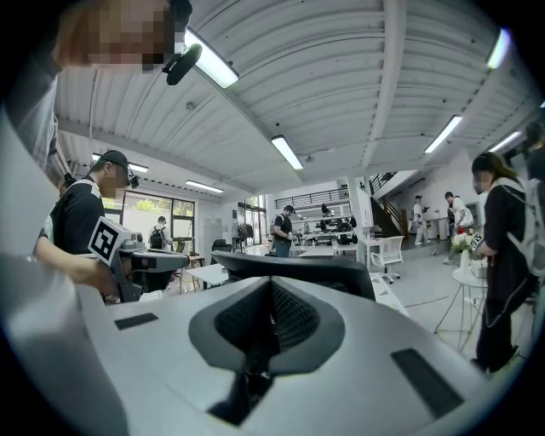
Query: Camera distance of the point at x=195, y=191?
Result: I'd estimate 465.9 centimetres.
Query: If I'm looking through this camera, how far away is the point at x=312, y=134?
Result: About 213.8 centimetres.
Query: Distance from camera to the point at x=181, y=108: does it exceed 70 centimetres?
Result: yes
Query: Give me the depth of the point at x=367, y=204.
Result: Its depth is about 480.5 centimetres.
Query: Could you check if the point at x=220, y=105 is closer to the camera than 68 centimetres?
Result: no
